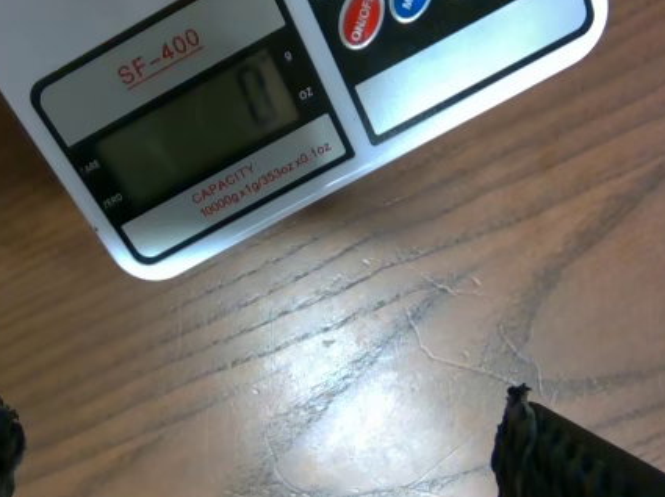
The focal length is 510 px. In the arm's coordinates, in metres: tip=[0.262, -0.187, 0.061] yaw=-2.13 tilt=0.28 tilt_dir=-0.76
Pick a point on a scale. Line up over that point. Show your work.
Scale: at (215, 89)
Where the gripper would land: (246, 313)
Error right in the image: about -0.009 m
Error up in the image: about 0.067 m
Image right, in the arm's axes = (cos(yaw), sin(yaw)) = (cos(-2.13), sin(-2.13)) = (-0.531, -0.848)
Image up, in the arm's axes = (-sin(yaw), cos(yaw)) = (0.848, -0.531)
Move = error right * image right + error up * image up = -0.009 * (-0.531, -0.848) + 0.067 * (0.848, -0.531) = (0.062, -0.028) m
Goal = tip + move = (0.262, -0.187) + (0.062, -0.028) = (0.324, -0.215) m
Distance to move = sqrt(0.062^2 + (-0.028)^2) = 0.068 m
Lined up already (within 0.02 m)? 0.068 >= 0.02, so no
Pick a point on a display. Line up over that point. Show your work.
Display: at (180, 141)
Where the gripper would land: (246, 313)
Error right in the image: about -0.019 m
Error up in the image: about 0.054 m
Image right, in the arm's axes = (cos(yaw), sin(yaw)) = (cos(-2.13), sin(-2.13)) = (-0.531, -0.848)
Image up, in the arm's axes = (-sin(yaw), cos(yaw)) = (0.848, -0.531)
Move = error right * image right + error up * image up = -0.019 * (-0.531, -0.848) + 0.054 * (0.848, -0.531) = (0.056, -0.013) m
Goal = tip + move = (0.262, -0.187) + (0.056, -0.013) = (0.318, -0.200) m
Distance to move = sqrt(0.056^2 + (-0.013)^2) = 0.057 m
Lined up already (within 0.02 m)? 0.057 >= 0.02, so no
